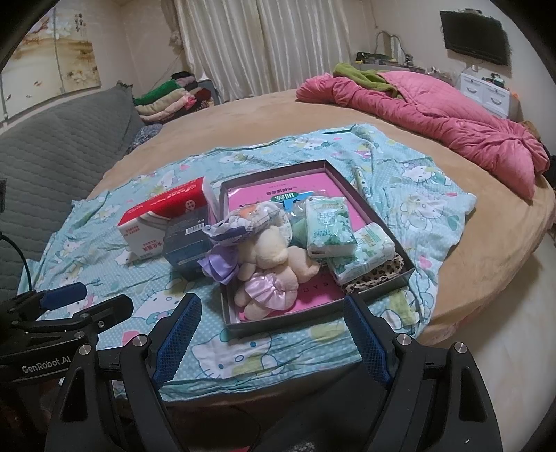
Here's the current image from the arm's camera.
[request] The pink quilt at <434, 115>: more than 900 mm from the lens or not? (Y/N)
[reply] N.
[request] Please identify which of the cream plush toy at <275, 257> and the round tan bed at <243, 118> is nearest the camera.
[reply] The cream plush toy sits closer.
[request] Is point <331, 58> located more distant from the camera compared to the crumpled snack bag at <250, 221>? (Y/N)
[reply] Y.
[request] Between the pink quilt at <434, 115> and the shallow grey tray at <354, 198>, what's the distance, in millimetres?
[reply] I get 545 mm.
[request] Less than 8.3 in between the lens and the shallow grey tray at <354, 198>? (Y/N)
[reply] N.
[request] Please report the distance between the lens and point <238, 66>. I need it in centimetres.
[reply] I'd estimate 206.1 cm.
